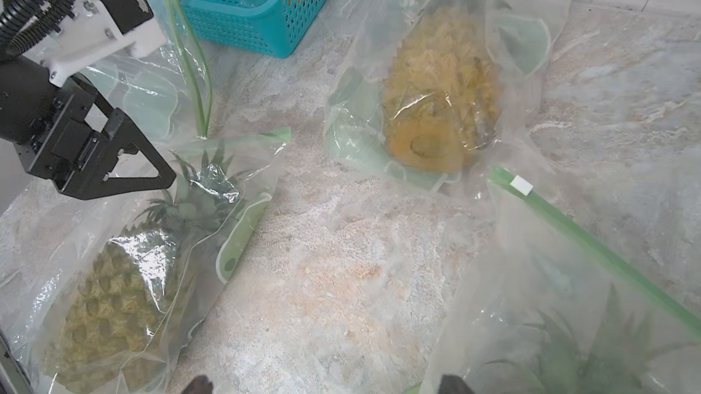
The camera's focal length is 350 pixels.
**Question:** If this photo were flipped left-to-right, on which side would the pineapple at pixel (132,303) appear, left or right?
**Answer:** right

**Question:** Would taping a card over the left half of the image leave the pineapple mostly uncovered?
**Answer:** no

